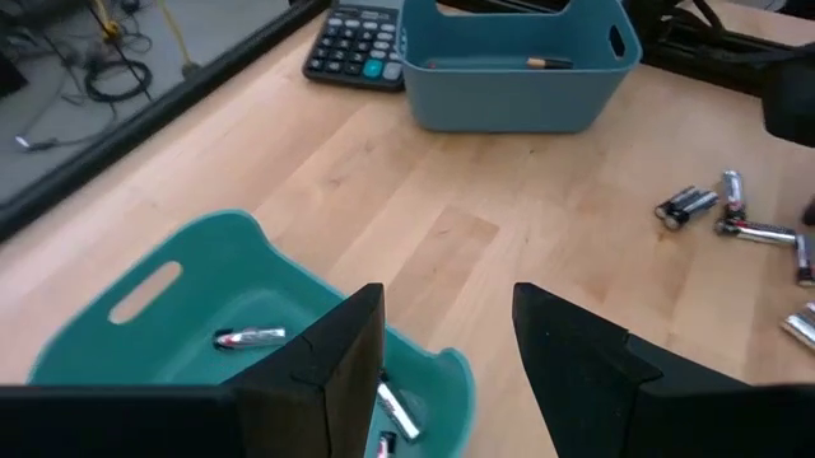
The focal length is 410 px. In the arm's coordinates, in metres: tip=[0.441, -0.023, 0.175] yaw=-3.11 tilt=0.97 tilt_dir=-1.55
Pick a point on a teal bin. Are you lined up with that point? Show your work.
Teal bin: pixel (167, 299)
Going straight down, the gripper lands at: (426, 430)
Gap right in the picture ~ -0.164 m
Gap up in the picture ~ 0.068 m
Picture right, in the arm's axes = (cos(yaw), sin(yaw)) = (cos(-3.11), sin(-3.11)) = (-1.000, -0.032)
Picture up, in the arm's axes = (-sin(yaw), cos(yaw)) = (0.032, -1.000)
Move = gap right * picture right + gap up * picture up = -0.164 * (-1.000, -0.032) + 0.068 * (0.032, -1.000) = (0.166, -0.063) m
Goal = tip + move = (0.441, -0.023) + (0.166, -0.063) = (0.607, -0.086) m
Length of the move = sqrt(0.166**2 + (-0.063)**2) = 0.178 m
Lined up (within 0.02 m)? 0.178 >= 0.02, so no
